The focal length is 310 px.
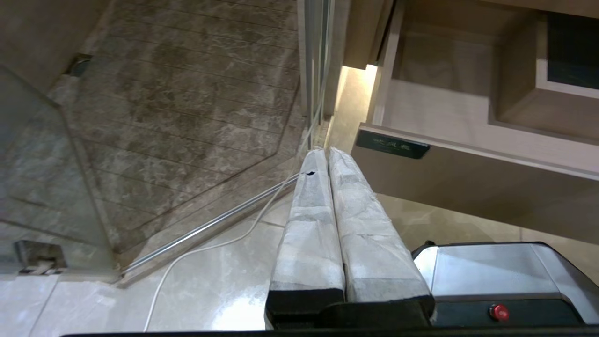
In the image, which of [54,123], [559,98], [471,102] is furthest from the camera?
[54,123]

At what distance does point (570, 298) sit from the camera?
1.791 feet

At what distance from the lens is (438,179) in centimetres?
51.2

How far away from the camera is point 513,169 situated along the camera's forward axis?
422 mm

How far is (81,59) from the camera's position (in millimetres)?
1045

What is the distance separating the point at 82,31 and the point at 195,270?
0.919 m

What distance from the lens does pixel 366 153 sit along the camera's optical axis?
0.487 meters

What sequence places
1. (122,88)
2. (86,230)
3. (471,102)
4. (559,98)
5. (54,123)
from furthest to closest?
(122,88), (54,123), (86,230), (471,102), (559,98)

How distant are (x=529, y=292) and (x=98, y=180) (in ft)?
3.478

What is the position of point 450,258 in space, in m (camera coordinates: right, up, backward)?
(0.287, -0.156, -0.574)

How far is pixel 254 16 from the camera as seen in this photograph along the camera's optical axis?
1074 mm

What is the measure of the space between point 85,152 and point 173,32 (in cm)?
49.5

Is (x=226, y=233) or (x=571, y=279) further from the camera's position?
(x=226, y=233)

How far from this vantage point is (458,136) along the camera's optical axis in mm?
639

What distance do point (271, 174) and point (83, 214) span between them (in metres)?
0.515

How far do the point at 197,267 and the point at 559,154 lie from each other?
2.823 ft

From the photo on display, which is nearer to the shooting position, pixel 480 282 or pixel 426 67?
pixel 480 282

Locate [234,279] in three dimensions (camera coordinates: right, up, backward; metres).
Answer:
(-0.159, -0.267, -0.789)

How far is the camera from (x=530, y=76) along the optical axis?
556 mm

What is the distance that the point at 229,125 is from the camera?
929 millimetres

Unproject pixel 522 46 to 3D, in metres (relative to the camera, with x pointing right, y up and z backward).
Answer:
(0.448, 0.255, -0.604)

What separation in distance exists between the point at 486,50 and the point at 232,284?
83.3 centimetres

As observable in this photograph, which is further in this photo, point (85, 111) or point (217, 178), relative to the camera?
point (85, 111)
